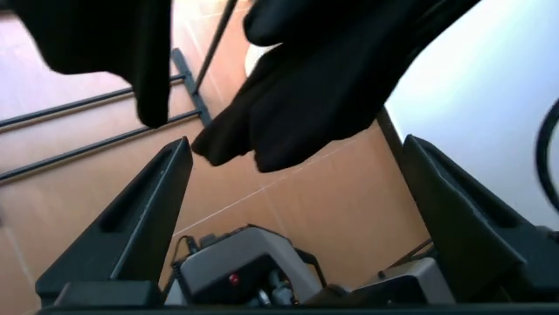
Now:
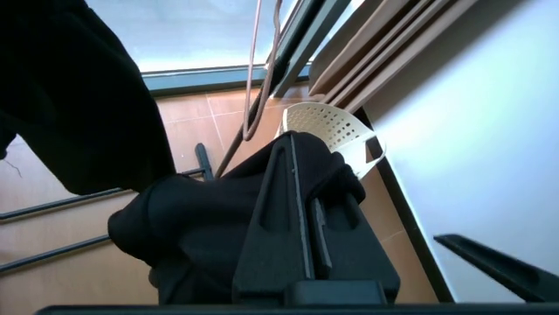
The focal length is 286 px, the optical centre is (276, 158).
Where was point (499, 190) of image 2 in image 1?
[468, 78]
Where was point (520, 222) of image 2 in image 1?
[483, 106]
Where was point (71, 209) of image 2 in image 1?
[51, 121]
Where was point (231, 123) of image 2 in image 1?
[206, 28]
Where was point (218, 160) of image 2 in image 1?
[197, 66]
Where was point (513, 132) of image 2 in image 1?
[486, 18]
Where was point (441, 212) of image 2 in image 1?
[414, 107]
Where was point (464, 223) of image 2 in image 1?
[434, 115]
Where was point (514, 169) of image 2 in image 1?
[483, 56]
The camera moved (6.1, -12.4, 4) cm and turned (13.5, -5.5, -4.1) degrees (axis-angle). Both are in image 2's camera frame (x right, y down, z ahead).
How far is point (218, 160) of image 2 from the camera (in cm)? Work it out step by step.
Match in image 1: (197, 66)
Lens distortion: small
With the camera's turn undone = (197, 66) rotated by (-13.5, 5.5, 4.1) degrees = (233, 133)
Shift in y = 133 − 160 = -27 px
Pixels from centre = 133 − 158 = -25 px
Depth = (focal length × move down − pixels from centre × move ahead) / shift = (286 × (-12.4) − (-25) × 4) / (-27) = (-3546.4 − (-100)) / (-27) = -3446.4 / (-27) = 127.6 cm
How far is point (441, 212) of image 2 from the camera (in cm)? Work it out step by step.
Match in image 1: (414, 107)
Lens distortion: small
With the camera's turn undone = (414, 107) rotated by (-13.5, 5.5, 4.1) degrees = (449, 185)
Shift in y = 185 − 212 = -27 px
Pixels from centre = 185 − 158 = 27 px
Depth = (focal length × move down − pixels from centre × move ahead) / shift = (286 × (-12.4) − 27 × 4) / (-27) = (-3546.4 − 108) / (-27) = -3654.4 / (-27) = 135.3 cm
